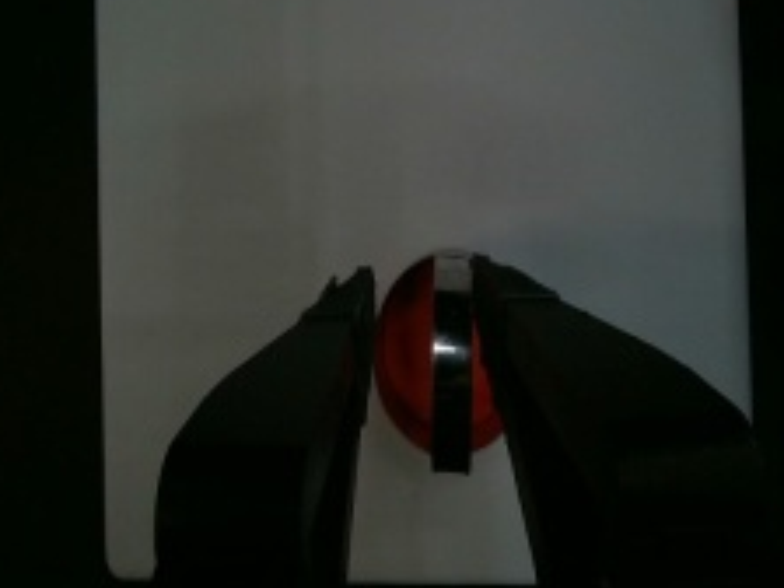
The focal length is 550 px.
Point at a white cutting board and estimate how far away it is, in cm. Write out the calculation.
Position in the image: (344, 22)
Edge pixels: (103, 177), (740, 165)
Apparent size = sqrt((740 - 103)**2 + (177 - 165)**2) = 637 px
Real size ~ 25.8 cm
Depth = focal length * real size / apparent size = 550 * 25.8 / 637 = 22.3 cm
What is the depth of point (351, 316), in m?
0.11
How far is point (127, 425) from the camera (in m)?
0.23
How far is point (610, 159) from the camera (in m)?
0.21
